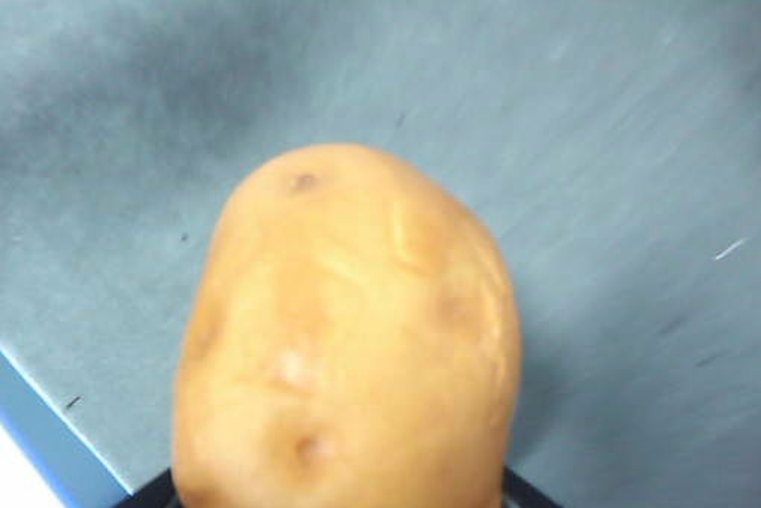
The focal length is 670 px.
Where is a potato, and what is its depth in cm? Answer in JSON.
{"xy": [349, 368], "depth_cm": 8.9}
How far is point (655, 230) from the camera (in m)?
0.363
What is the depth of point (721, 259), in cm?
35.5
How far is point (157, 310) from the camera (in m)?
0.371
